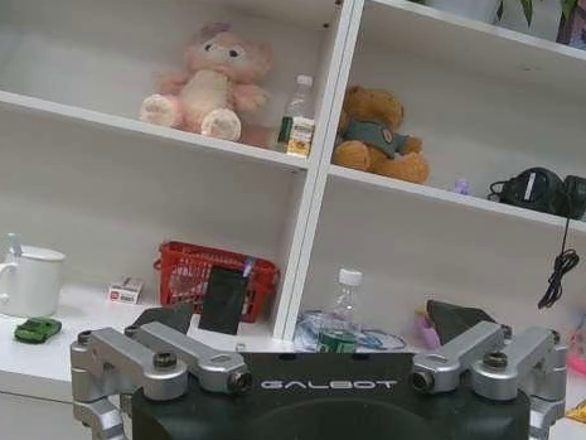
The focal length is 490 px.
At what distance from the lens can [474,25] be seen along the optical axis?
96.5 centimetres

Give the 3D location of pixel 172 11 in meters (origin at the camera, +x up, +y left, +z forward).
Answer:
(0.482, 0.280, 1.119)

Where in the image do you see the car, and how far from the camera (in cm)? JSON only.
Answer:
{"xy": [38, 330], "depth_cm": 66.8}

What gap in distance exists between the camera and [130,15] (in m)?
1.11

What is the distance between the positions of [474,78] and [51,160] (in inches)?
40.57

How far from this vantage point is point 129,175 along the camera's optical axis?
1129mm

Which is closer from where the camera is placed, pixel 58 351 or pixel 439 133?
pixel 58 351

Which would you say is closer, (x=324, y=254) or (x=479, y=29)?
(x=479, y=29)

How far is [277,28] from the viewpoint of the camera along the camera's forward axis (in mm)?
1150

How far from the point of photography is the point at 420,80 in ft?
3.95

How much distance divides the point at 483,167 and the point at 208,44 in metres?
0.73

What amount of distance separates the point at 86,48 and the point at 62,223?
40.4cm

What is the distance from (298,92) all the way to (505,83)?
1.847ft

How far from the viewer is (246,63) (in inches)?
41.26

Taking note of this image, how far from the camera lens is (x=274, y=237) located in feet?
3.88

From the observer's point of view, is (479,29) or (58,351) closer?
(58,351)

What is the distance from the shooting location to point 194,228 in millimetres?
1157

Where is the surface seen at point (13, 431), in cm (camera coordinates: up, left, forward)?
(-24.7, 32.7, 58.2)
